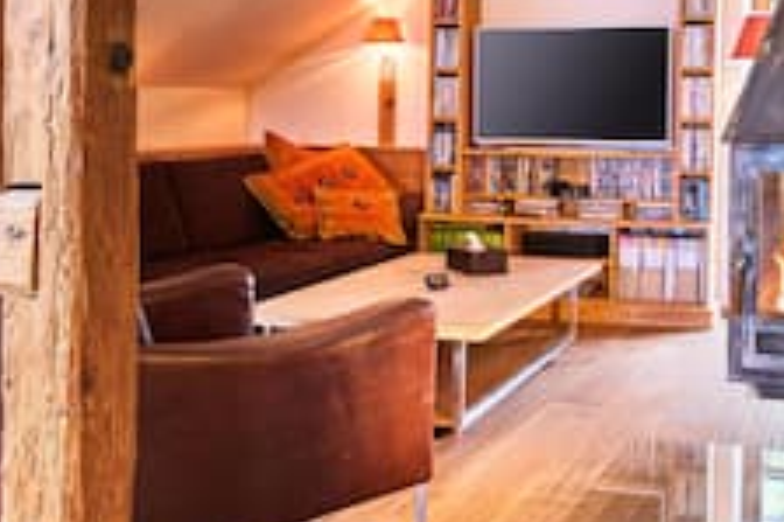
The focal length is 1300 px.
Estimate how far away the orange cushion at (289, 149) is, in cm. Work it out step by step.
Opposite edges: (264, 149), (309, 150)
Physical size: about 22.2 cm
Size in pixels = sqrt((309 - 264)^2 + (150 - 149)^2) = 45 px
Distance = focal length * physical size / size in pixels = 1300 * 22.2 / 45 = 641.3 cm
